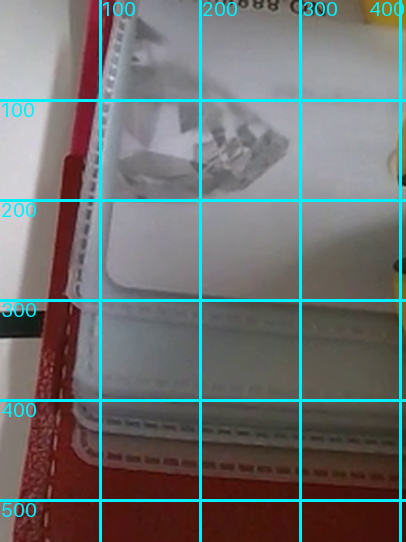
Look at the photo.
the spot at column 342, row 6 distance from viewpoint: 4.5 inches.
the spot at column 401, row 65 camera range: 4.3 inches.
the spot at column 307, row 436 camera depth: 3.4 inches.
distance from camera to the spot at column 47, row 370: 3.7 inches.
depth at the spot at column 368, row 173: 4.0 inches.
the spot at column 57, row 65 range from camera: 4.9 inches.
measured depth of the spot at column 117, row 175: 3.8 inches.
